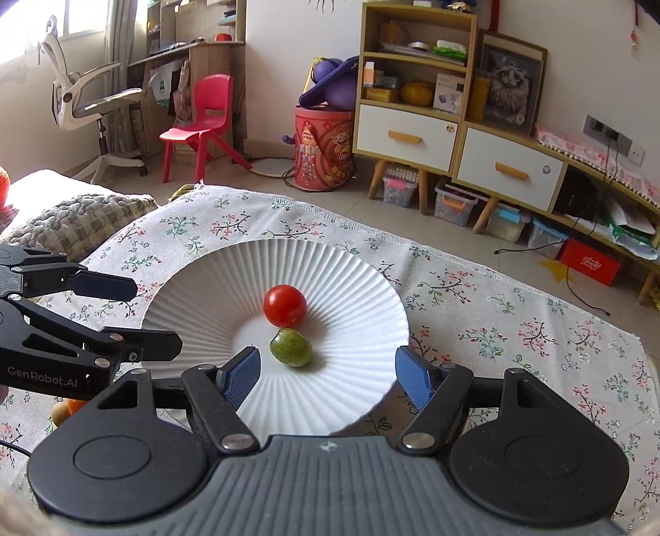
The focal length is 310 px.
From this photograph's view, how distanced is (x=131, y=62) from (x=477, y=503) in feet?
7.873

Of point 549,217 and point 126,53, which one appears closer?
point 549,217

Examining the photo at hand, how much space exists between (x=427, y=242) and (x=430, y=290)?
75.1 centimetres

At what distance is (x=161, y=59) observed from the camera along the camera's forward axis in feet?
4.153

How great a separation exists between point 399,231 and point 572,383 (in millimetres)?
878

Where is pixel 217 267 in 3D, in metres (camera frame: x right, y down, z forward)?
(-0.104, -0.012, 0.280)

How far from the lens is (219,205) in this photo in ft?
1.342

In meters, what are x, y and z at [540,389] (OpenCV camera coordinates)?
(0.063, 0.032, 0.070)

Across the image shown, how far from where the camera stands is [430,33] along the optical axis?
84.8 centimetres

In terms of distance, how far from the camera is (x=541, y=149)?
752 millimetres

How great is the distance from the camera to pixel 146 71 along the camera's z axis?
1.358 meters

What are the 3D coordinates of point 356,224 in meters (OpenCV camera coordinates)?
(0.040, -0.076, 0.411)

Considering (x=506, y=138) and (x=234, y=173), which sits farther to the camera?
(x=234, y=173)

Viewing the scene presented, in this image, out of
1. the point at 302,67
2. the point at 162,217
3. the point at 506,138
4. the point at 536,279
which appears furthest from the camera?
the point at 302,67

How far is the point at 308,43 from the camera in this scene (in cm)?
112.3

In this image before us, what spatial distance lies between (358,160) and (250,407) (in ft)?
4.098

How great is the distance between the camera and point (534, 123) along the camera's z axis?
88.3cm

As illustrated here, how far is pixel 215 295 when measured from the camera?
26.7cm

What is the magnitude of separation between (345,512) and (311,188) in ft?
4.261

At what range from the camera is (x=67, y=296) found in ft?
0.881

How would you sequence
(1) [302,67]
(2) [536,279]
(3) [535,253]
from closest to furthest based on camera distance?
(2) [536,279]
(3) [535,253]
(1) [302,67]

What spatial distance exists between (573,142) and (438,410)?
3.963 feet

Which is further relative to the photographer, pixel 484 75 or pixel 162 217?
pixel 484 75
